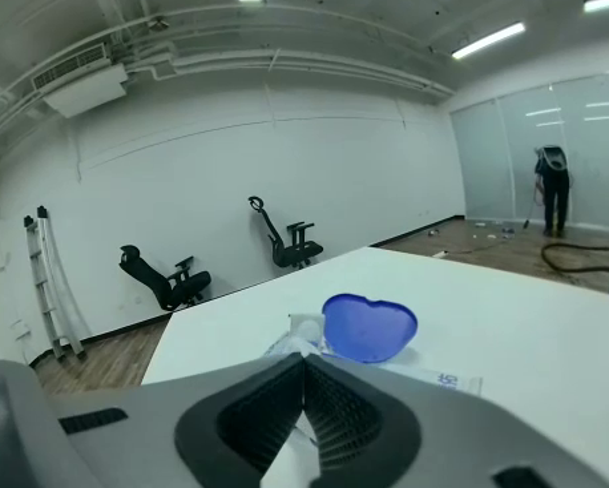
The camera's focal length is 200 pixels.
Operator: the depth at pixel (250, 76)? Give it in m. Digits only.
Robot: 2.26
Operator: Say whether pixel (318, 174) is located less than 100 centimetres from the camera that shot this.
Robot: No.
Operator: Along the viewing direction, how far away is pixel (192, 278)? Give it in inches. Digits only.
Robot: 77
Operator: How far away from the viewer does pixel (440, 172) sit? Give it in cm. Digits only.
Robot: 359
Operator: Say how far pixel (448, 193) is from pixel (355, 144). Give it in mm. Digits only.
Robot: 2504
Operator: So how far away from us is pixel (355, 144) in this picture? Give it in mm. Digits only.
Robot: 2859
